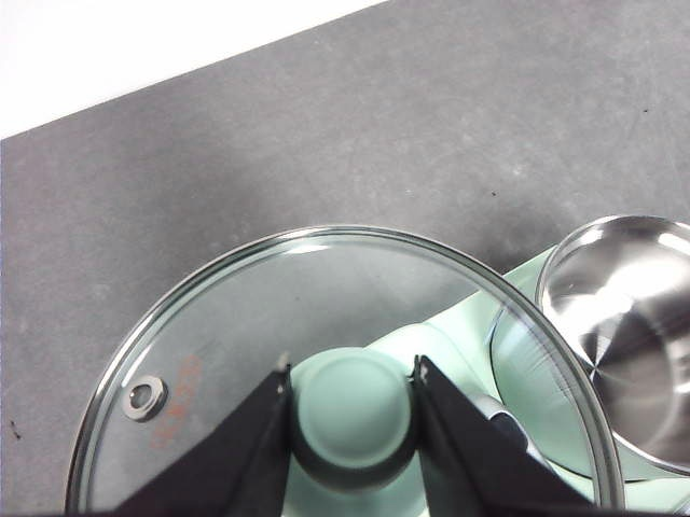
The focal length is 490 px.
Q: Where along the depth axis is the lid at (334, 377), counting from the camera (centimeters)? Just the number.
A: 11.1
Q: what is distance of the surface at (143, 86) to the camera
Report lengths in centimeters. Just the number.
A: 51.9
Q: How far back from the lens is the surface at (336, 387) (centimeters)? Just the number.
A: 11.0
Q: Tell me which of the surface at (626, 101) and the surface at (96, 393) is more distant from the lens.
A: surface at (626, 101)
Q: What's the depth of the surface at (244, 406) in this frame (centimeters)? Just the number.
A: 9.6
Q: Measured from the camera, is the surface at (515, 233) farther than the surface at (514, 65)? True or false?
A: False
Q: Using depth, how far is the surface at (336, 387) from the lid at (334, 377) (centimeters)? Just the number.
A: 0.2
